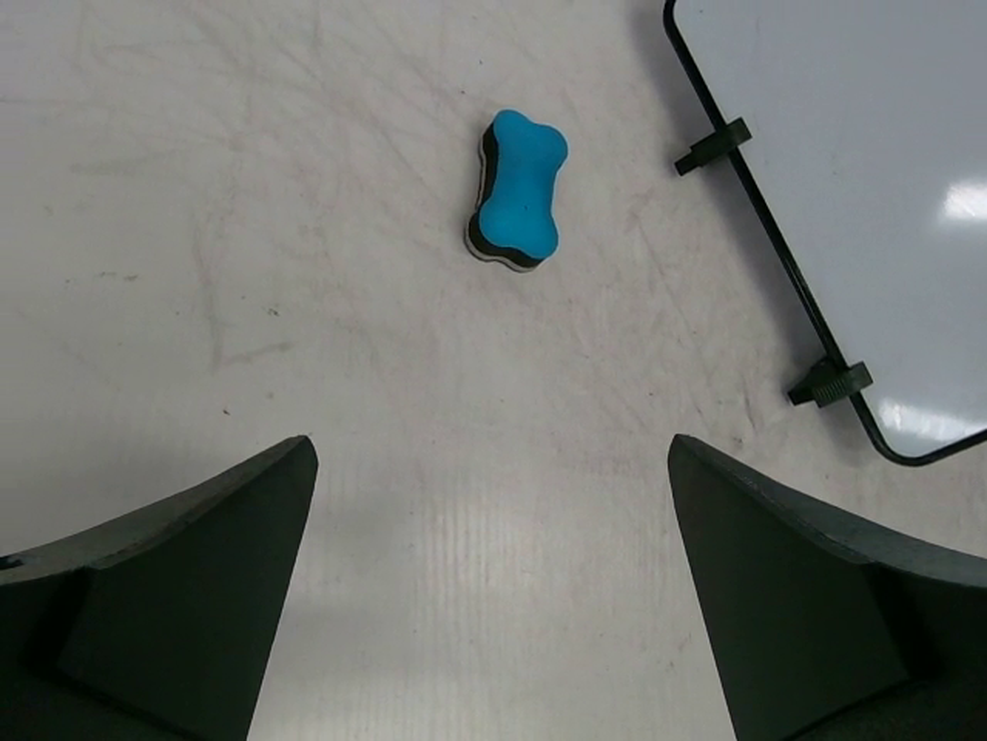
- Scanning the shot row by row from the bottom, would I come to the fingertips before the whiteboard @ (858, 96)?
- yes
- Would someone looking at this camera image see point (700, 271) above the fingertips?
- yes
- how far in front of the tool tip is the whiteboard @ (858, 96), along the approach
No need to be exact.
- 0.24 meters
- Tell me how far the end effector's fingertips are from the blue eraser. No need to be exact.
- 0.15 meters
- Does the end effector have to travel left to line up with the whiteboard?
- no
